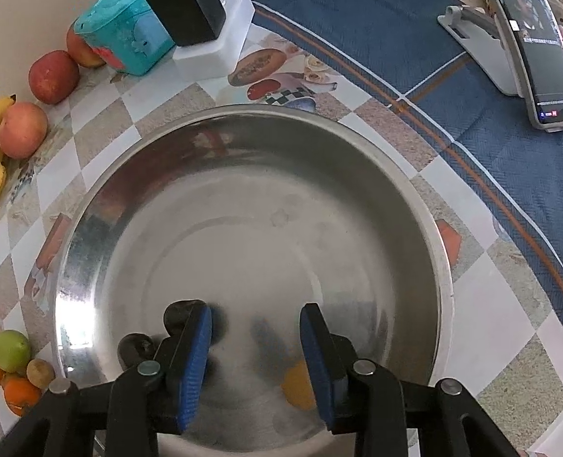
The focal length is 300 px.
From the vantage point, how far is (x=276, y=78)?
21.4 centimetres

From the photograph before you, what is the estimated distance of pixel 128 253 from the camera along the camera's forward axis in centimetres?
18.8

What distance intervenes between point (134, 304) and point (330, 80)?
0.697 feet

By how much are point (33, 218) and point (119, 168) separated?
15.9cm

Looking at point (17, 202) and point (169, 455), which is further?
point (17, 202)

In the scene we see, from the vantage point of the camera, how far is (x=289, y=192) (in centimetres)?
17.7

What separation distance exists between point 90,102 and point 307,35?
24.4 centimetres

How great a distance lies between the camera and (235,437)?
13.8 centimetres

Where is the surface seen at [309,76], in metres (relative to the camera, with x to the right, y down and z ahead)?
(0.024, -0.116, 0.208)

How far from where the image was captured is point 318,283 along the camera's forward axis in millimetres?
160

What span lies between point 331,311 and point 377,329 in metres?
0.03

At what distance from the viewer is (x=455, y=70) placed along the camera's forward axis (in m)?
0.19

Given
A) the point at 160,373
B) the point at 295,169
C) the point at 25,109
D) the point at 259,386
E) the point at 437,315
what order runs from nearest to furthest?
the point at 160,373
the point at 437,315
the point at 259,386
the point at 295,169
the point at 25,109

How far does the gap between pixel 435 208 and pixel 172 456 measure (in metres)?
0.21

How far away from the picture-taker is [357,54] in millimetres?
207

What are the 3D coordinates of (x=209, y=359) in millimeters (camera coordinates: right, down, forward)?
(-41, 76, 157)

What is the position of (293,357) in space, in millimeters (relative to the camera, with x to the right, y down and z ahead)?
(7, 69, 149)

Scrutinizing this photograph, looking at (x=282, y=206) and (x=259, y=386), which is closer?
(x=259, y=386)

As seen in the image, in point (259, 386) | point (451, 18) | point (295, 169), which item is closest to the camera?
point (259, 386)

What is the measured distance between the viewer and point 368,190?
0.15m

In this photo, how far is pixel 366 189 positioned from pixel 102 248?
6.93 inches

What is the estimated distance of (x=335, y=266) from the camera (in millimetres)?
160
